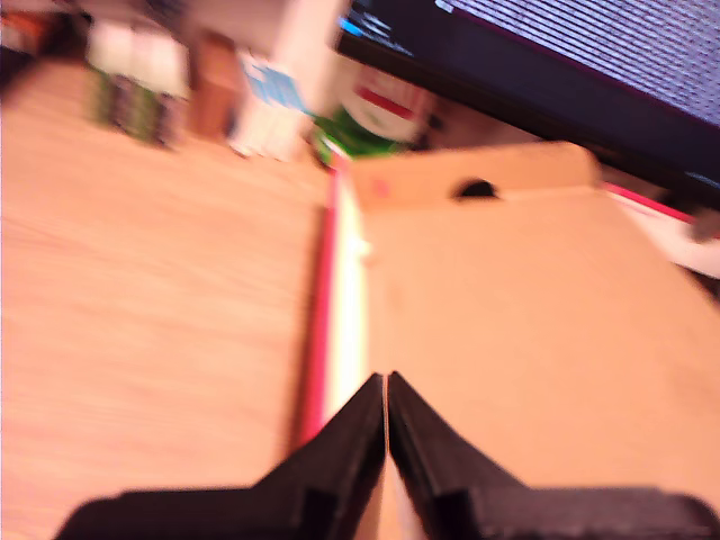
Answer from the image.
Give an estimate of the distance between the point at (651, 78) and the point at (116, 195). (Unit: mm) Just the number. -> 458
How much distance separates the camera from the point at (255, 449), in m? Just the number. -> 0.244
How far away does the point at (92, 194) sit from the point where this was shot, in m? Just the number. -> 0.347
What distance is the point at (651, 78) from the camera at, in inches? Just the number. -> 18.1
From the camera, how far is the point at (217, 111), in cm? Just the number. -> 45.2
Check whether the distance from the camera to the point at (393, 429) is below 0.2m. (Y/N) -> Y
